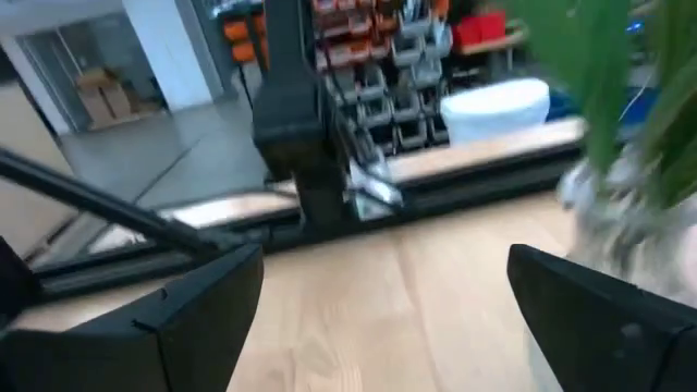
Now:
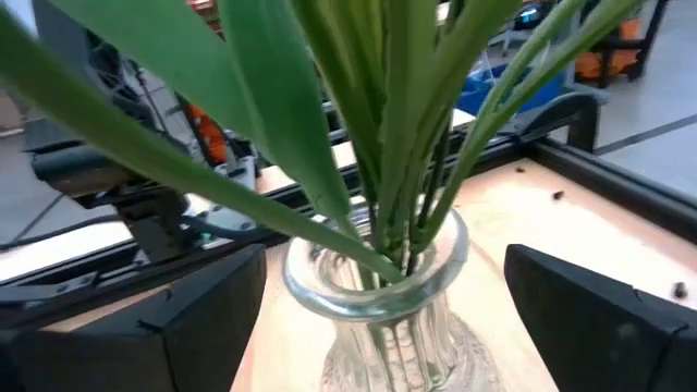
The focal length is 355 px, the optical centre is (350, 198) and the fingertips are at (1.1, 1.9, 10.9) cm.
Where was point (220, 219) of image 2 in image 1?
[374, 197]
